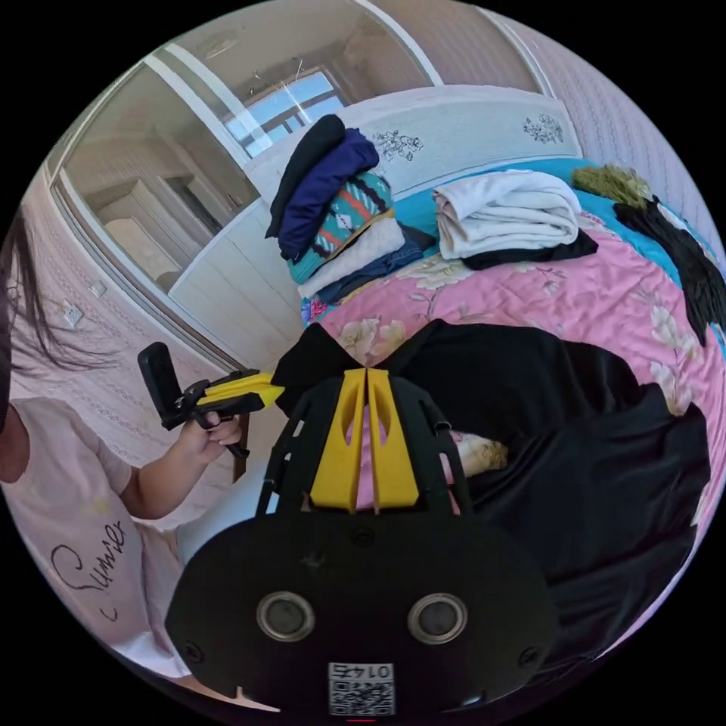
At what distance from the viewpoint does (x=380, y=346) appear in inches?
15.60

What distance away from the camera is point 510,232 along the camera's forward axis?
31.3 centimetres

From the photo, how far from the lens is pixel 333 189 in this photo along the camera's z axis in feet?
1.15

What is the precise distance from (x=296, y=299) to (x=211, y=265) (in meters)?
0.57

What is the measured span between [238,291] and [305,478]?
1.41m

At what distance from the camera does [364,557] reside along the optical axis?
40 millimetres

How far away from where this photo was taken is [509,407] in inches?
8.96

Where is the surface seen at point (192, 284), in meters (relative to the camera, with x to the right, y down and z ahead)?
(-1.072, -0.539, 0.995)

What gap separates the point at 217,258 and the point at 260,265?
26.8cm

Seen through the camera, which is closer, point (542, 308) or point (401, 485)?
point (401, 485)

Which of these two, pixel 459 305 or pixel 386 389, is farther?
pixel 459 305

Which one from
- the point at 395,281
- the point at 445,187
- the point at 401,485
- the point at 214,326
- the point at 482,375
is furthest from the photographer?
the point at 214,326

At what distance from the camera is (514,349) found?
0.26m

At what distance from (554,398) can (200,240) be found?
5.168 feet

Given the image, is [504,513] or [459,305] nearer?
[504,513]

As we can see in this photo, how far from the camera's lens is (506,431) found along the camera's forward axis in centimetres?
22.1

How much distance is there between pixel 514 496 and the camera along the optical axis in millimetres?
176

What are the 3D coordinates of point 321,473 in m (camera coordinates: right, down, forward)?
(-0.015, 0.033, 0.065)

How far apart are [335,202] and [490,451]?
0.57 metres

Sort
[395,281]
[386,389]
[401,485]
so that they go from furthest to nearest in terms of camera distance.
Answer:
[395,281] → [386,389] → [401,485]

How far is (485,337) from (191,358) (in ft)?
5.63

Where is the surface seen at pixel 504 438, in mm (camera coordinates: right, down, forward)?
(169, 80, 220)

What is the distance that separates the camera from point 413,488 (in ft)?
0.20
